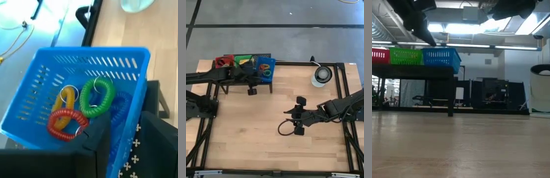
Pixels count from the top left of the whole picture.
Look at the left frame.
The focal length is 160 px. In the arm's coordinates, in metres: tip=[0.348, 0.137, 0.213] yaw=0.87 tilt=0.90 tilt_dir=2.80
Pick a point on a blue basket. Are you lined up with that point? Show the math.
Blue basket: at (35, 99)
Where the gripper would land if lowered straight down: (167, 151)
Offset right in the picture ≈ -0.138 m
Offset up in the picture ≈ 0.055 m
Picture right, in the arm's axes = (cos(yaw), sin(yaw)) = (cos(0.87), sin(0.87)) = (0.645, 0.764)
Picture up, in the arm's axes = (-sin(yaw), cos(yaw)) = (-0.764, 0.645)
Move = offset right × picture right + offset up × picture up = -0.138 × (0.645, 0.764) + 0.055 × (-0.764, 0.645) = (-0.131, -0.070) m
Goal = tip + move = (0.348, 0.137) + (-0.131, -0.070) = (0.217, 0.067) m
Length of the move = √((-0.131)² + (-0.070)²) = 0.149 m
Lined up (within 0.02 m)? 0.149 ≥ 0.02, so no
